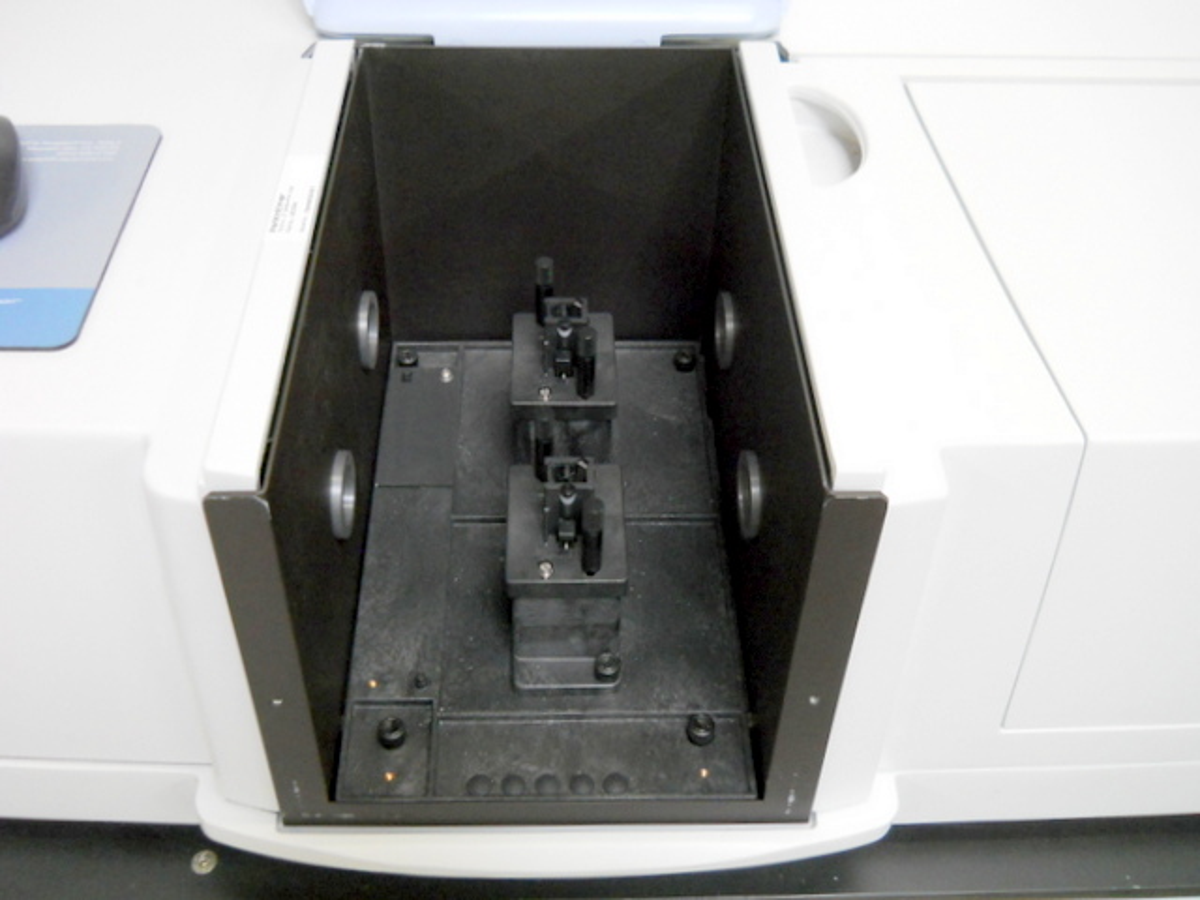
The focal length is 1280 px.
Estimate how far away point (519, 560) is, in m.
0.596
